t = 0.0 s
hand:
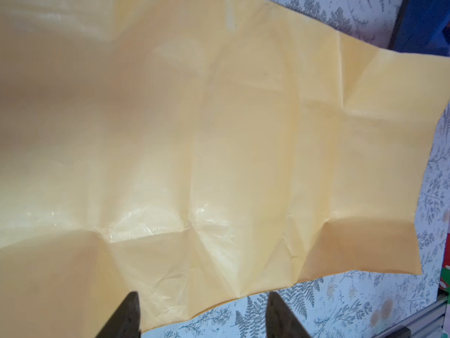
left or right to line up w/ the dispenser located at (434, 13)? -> Right.
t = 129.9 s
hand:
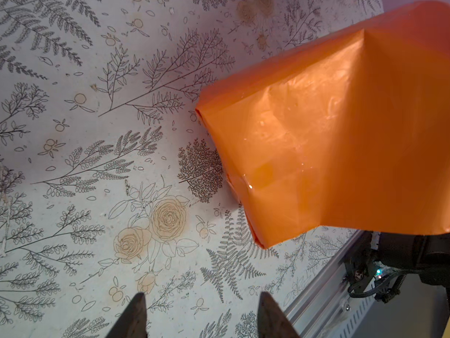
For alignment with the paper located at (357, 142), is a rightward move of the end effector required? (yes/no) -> Yes.
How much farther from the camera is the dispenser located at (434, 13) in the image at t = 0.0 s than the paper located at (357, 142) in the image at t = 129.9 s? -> 15.4 cm.
